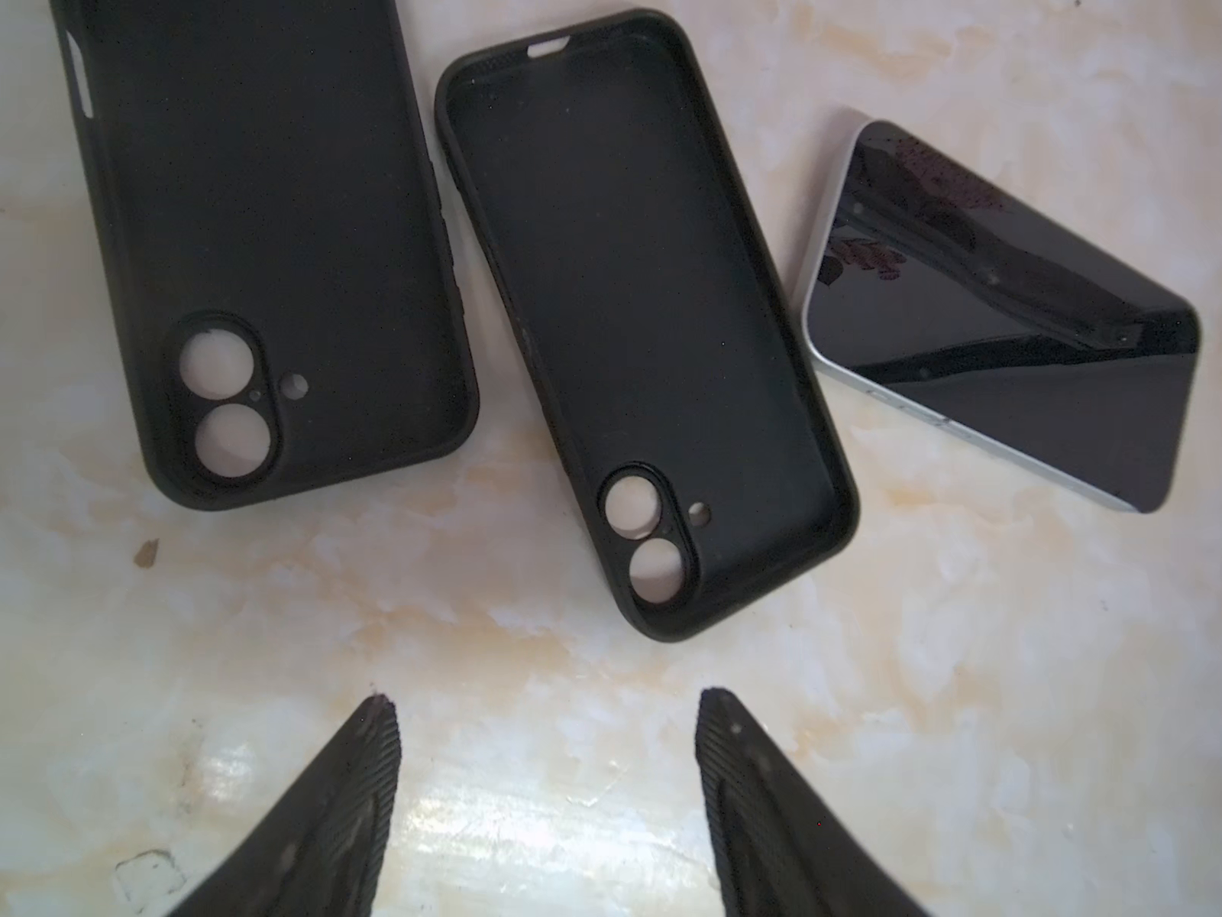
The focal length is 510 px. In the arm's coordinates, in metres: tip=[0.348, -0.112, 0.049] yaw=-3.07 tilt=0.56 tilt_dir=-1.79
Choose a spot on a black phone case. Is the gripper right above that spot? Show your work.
Black phone case: at (583, 138)
Going straight down, the gripper lands at: (511, 657)
Gap right in the picture: about 0.018 m
Gap up in the picture: about 0.130 m
Picture right, in the arm's axes = (cos(yaw), sin(yaw)) = (cos(-3.07), sin(-3.07)) = (-0.997, -0.072)
Picture up, in the arm's axes = (-sin(yaw), cos(yaw)) = (0.072, -0.997)
Move = gap right * picture right + gap up * picture up = 0.018 * (-0.997, -0.072) + 0.130 * (0.072, -0.997) = (-0.009, -0.131) m
New position = tip + move = (0.348, -0.112) + (-0.009, -0.131) = (0.339, -0.243) m
Distance to move = sqrt((-0.009)^2 + (-0.131)^2) = 0.131 m
Lined up (within 0.02 m)? 0.131 >= 0.02, so no
